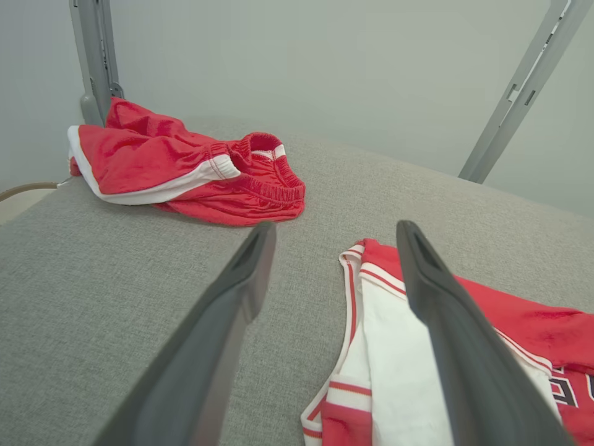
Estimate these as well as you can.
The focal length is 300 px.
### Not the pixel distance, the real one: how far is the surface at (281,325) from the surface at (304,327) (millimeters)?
They're about 18 mm apart.

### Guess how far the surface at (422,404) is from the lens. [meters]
Roughly 0.185 m.

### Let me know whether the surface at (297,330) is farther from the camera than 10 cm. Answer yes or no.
yes

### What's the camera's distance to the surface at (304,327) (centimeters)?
I'd say 23.4 cm.

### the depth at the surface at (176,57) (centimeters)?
77.2 cm.

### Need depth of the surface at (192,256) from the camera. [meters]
Somewhere near 0.267 m.

